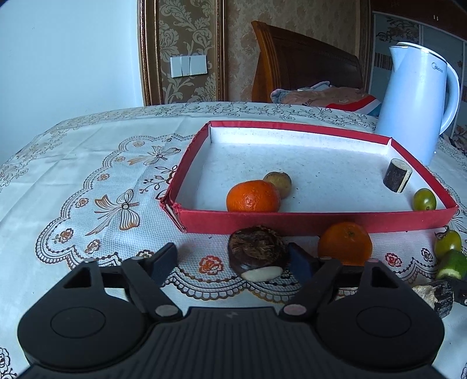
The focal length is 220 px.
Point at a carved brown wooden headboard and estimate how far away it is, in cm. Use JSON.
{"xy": [292, 61], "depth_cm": 110.5}
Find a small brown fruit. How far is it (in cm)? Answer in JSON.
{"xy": [281, 180], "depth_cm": 20.2}
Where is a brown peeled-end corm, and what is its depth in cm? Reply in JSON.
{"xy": [258, 257], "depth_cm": 13.5}
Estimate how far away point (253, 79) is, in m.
1.12
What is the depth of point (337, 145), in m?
0.31
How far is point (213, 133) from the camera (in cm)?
31.2
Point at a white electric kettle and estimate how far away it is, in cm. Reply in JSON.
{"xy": [407, 113], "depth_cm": 28.5}
